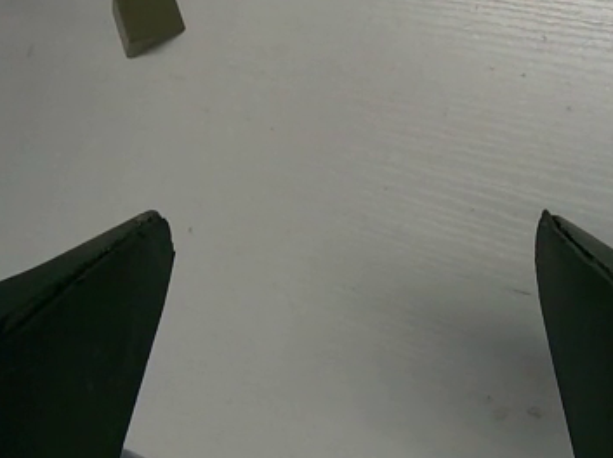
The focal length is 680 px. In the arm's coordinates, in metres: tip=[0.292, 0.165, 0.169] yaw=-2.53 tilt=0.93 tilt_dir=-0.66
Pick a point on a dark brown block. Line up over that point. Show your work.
Dark brown block: pixel (146, 13)
Going straight down, the gripper lands at: (498, 188)
Gap right in the picture ≈ -0.176 m
Gap up in the picture ≈ 0.084 m
Picture right, in the arm's axes = (cos(yaw), sin(yaw)) = (cos(-2.53), sin(-2.53)) = (-0.819, -0.574)
Picture up, in the arm's axes = (-sin(yaw), cos(yaw)) = (0.574, -0.819)
Move = gap right · picture right + gap up · picture up = -0.176 · (-0.819, -0.574) + 0.084 · (0.574, -0.819) = (0.192, 0.032) m
New position = tip + move = (0.292, 0.165) + (0.192, 0.032) = (0.484, 0.197) m
Length of the move = √(0.192² + 0.032²) = 0.195 m
Lined up before moving (within 0.02 m)? 0.195 ≥ 0.02, so no
